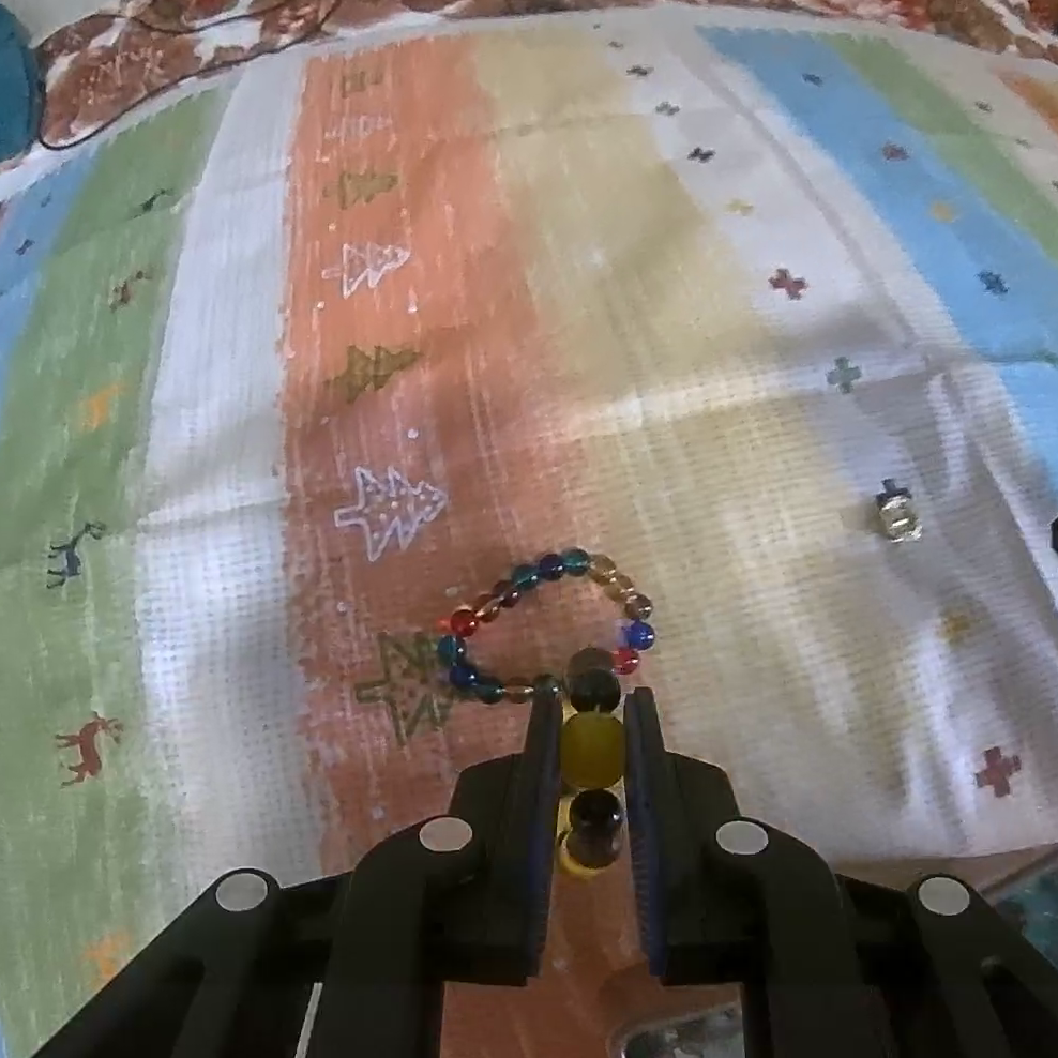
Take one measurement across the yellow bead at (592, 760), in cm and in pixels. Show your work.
Physical size ≈ 1.3 cm
Endpoints: (592, 712), (592, 788)
Apparent size = 788 - 712 = 76 px
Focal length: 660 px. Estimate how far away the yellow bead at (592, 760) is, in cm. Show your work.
Depth = focal length * physical size / apparent size = 660 * 1.3 / 76 = 11.3 cm
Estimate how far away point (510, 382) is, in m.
0.257
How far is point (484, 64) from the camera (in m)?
0.369
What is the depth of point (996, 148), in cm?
38.0
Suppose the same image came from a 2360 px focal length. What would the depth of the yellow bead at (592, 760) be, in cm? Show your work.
Depth = focal length * physical size / apparent size = 2360 * 1.3 / 76 = 40.4 cm
